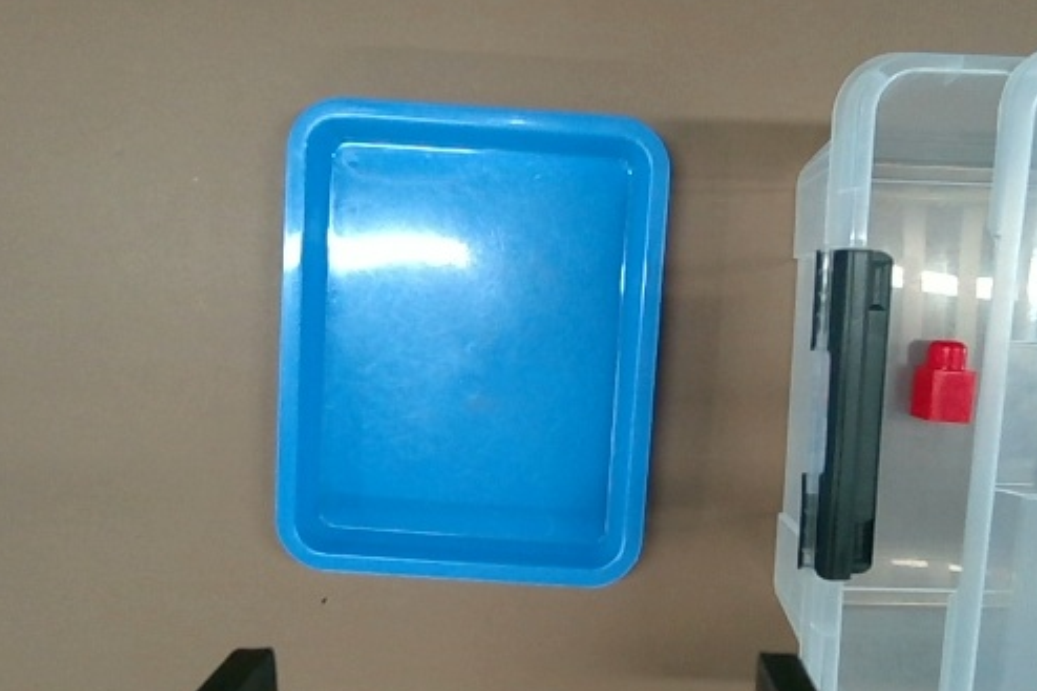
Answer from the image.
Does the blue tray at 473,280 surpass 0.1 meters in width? Yes.
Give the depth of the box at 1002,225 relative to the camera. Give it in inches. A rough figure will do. I'd estimate 17 inches.
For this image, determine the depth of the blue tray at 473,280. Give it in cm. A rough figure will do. Depth: 59 centimeters.
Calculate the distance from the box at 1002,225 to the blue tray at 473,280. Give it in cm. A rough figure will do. ~34 centimeters
